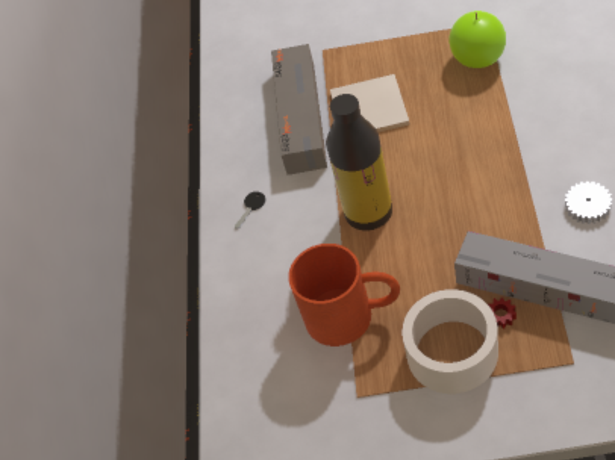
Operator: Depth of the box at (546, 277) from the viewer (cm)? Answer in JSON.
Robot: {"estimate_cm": 95.4}
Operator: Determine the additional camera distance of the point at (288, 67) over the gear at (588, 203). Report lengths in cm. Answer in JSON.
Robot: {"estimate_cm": 18.5}
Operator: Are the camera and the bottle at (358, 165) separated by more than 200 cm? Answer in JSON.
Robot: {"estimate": false}
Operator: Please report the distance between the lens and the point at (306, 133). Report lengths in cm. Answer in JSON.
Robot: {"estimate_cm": 114.4}
